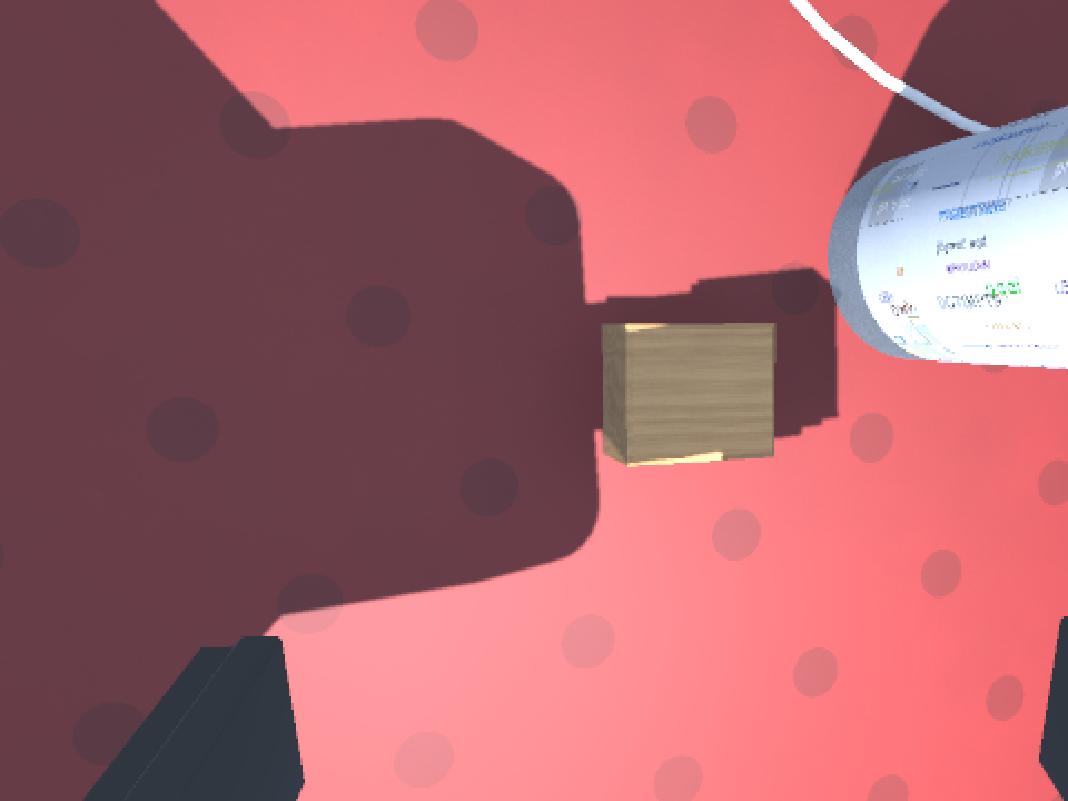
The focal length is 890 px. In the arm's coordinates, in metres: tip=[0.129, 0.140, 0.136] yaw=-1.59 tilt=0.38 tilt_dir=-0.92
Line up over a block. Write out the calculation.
Block: pixel (688, 392)
Where the gripper would land: (525, 530)
Error right in the picture ≈ 0.034 m
Error up in the picture ≈ 0.035 m
Picture right, in the arm's axes = (cos(yaw), sin(yaw)) = (cos(-1.59), sin(-1.59)) = (-0.019, -1.000)
Picture up, in the arm's axes = (-sin(yaw), cos(yaw)) = (1.000, -0.019)
Move = error right * picture right + error up * picture up = 0.034 * (-0.019, -1.000) + 0.035 * (1.000, -0.019) = (0.034, -0.035) m
New position = tip + move = (0.129, 0.140) + (0.034, -0.035) = (0.163, 0.105) m
Distance to move = sqrt(0.034^2 + (-0.035)^2) = 0.049 m
Lined up to begin with (within 0.02 m)? 0.049 >= 0.02, so no
